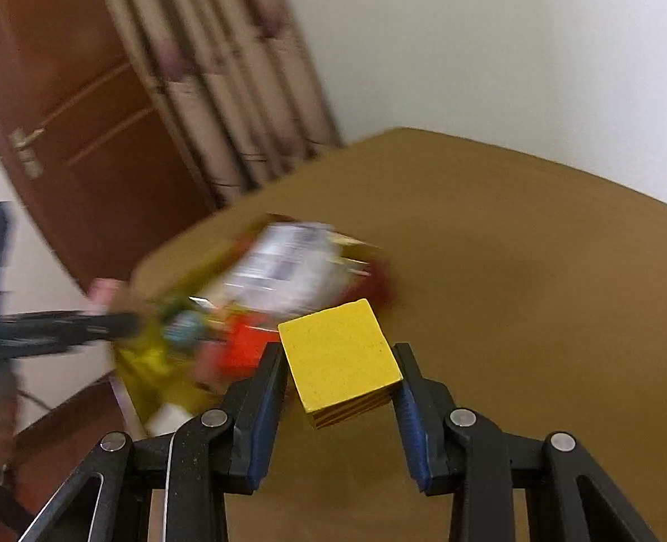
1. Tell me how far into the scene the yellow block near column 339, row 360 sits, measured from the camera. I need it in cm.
10.1 centimeters
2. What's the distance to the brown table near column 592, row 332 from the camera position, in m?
0.194 meters
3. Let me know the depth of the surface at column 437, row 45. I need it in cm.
45.8 centimeters
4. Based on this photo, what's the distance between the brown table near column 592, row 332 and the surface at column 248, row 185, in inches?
36.2 inches
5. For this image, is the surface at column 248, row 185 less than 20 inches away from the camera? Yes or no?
no
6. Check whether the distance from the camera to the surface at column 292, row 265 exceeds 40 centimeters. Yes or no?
no
